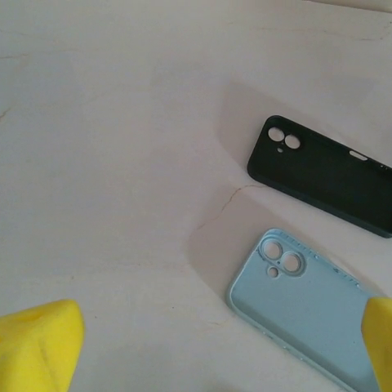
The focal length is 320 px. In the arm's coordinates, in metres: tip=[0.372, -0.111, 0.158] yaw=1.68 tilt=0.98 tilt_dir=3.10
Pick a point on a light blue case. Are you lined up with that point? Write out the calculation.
Light blue case: at (306, 303)
Going straight down, the gripper lands at: (177, 349)
Error right in the image ≈ 0.095 m
Error up in the image ≈ 0.033 m
Image right, in the arm's axes = (cos(yaw), sin(yaw)) = (cos(1.68), sin(1.68)) = (-0.109, 0.994)
Image up, in the arm's axes = (-sin(yaw), cos(yaw)) = (-0.994, -0.109)
Move = error right × image right + error up × image up = 0.095 × (-0.109, 0.994) + 0.033 × (-0.994, -0.109) = (-0.043, 0.091) m
New position = tip + move = (0.372, -0.111) + (-0.043, 0.091) = (0.329, -0.020) m
Length of the move = √((-0.043)² + 0.091²) = 0.101 m
Lined up (within 0.02 m)? 0.101 ≥ 0.02, so no
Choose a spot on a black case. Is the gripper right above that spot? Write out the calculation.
Black case: at (327, 175)
Going straight down, the gripper lands at: (177, 349)
Error right in the image ≈ 0.130 m
Error up in the image ≈ 0.149 m
Image right, in the arm's axes = (cos(yaw), sin(yaw)) = (cos(1.68), sin(1.68)) = (-0.109, 0.994)
Image up, in the arm's axes = (-sin(yaw), cos(yaw)) = (-0.994, -0.109)
Move = error right × image right + error up × image up = 0.130 × (-0.109, 0.994) + 0.149 × (-0.994, -0.109) = (-0.162, 0.113) m
New position = tip + move = (0.372, -0.111) + (-0.162, 0.113) = (0.210, 0.002) m
Length of the move = √((-0.162)² + 0.113²) = 0.198 m
Lined up (within 0.02 m)? 0.198 ≥ 0.02, so no
